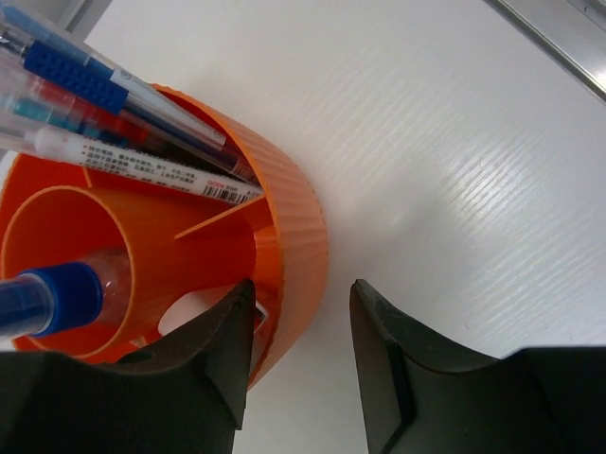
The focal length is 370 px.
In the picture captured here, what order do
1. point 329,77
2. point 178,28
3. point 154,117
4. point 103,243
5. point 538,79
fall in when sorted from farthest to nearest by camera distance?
point 178,28 > point 329,77 > point 538,79 > point 103,243 > point 154,117

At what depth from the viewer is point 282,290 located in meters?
0.132

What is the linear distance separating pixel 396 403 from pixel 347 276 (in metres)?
0.147

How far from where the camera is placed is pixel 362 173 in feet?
0.704

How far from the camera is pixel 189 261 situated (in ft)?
0.501

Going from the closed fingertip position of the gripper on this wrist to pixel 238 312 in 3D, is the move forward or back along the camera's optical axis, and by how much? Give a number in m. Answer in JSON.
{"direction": "back", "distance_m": 0.041}

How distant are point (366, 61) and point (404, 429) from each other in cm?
19.8

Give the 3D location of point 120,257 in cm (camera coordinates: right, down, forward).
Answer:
(-7.4, 1.1, 14.7)

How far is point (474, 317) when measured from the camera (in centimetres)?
19.8

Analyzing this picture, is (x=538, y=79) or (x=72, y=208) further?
(x=538, y=79)

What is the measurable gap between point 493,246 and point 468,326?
45mm

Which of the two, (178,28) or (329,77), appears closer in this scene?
(329,77)

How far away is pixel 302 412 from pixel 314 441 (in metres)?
0.019

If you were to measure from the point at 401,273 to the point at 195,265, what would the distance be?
0.373 ft

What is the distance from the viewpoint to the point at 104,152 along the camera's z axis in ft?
0.455

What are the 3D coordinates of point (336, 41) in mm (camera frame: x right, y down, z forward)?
(17, -111, 217)

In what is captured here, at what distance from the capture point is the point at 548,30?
0.189 metres

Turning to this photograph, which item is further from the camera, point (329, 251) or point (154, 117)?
point (329, 251)

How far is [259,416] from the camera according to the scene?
239mm

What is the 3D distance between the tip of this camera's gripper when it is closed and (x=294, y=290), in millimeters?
5

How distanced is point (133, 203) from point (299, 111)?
0.124 m

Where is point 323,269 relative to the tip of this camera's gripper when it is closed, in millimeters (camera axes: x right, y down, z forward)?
(10, -2, 51)

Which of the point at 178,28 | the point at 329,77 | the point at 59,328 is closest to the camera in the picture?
the point at 59,328

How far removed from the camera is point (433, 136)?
0.664 feet

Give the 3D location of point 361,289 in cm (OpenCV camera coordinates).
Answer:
(1.8, 2.0, 12.7)

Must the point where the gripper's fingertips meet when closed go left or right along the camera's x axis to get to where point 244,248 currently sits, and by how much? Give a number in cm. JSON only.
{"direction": "left", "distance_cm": 3.2}

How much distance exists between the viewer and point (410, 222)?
0.680 feet
